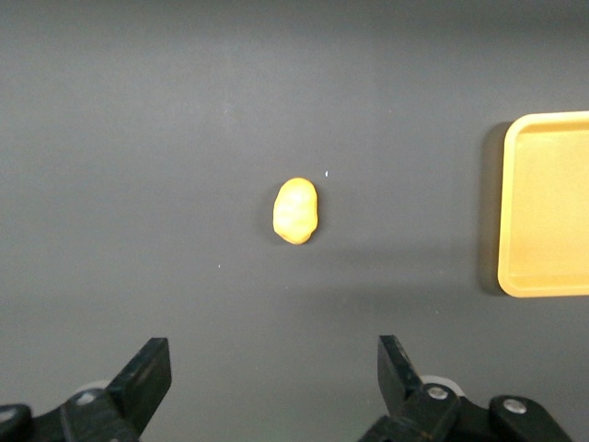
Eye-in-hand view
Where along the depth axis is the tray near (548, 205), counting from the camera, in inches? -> Roughly 21 inches
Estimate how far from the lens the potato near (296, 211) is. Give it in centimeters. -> Roughly 49 centimeters
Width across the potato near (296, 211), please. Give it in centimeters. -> Roughly 6 centimeters
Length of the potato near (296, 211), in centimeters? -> Roughly 9 centimeters
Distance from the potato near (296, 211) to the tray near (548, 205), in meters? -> Roughly 0.38 meters
